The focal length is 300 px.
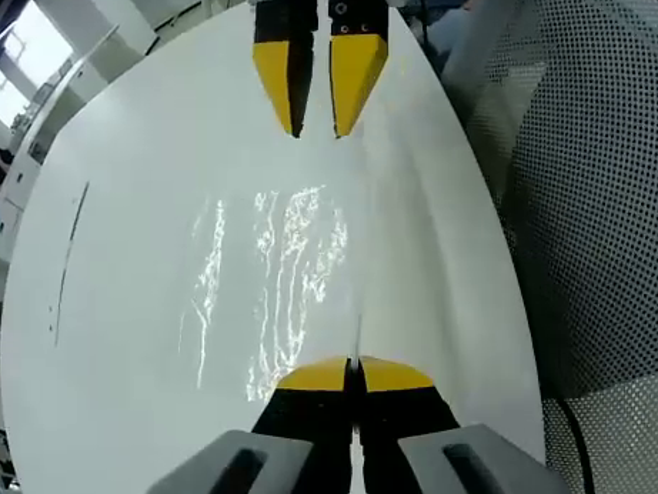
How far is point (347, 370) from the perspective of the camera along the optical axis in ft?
0.340

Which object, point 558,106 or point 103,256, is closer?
point 558,106

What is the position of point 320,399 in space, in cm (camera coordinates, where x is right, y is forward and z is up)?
(-0.3, 8.3, -4.5)

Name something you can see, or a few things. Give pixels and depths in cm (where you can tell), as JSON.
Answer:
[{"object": "round white table", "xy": [112, 301], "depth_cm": 28.7}, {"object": "clear plastic zip bag", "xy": [269, 266]}, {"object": "grey mesh chair", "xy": [627, 203]}]

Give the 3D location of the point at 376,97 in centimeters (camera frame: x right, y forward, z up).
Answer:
(4.4, 26.4, 14.3)

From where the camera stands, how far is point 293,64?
13.3 cm

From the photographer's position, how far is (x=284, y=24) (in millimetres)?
118

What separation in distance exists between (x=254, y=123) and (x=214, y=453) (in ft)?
1.034

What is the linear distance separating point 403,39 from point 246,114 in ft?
0.682

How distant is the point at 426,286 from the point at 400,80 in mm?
205

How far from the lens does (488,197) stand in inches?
7.70

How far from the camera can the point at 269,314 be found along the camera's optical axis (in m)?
0.220

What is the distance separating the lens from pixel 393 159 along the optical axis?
23.3cm

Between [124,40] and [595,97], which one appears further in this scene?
[124,40]

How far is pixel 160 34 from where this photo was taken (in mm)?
2698

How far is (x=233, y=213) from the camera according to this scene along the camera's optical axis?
0.267 m

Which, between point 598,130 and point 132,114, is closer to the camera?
point 598,130

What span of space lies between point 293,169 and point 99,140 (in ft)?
1.781
